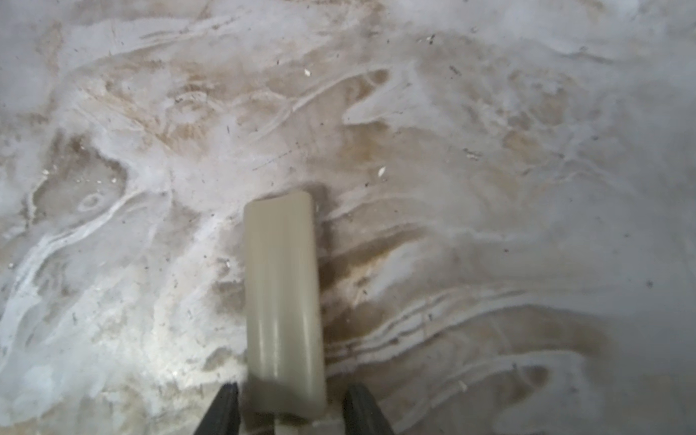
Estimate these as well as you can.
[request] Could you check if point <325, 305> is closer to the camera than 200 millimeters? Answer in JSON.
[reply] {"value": true}
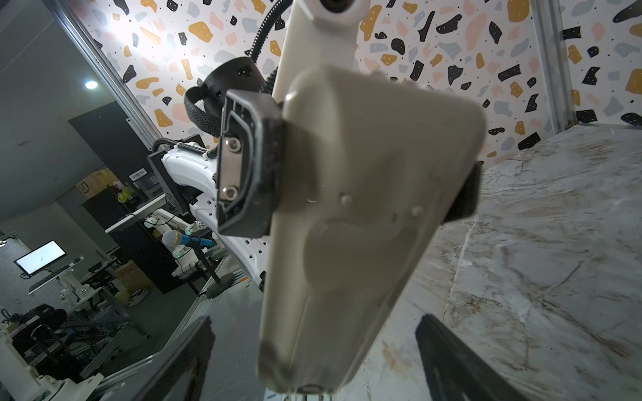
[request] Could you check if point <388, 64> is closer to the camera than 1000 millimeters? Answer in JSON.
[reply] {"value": true}
